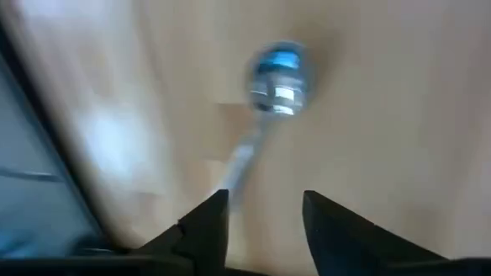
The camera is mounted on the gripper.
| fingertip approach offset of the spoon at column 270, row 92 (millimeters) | 77 |
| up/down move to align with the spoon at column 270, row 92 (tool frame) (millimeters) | 34 up |
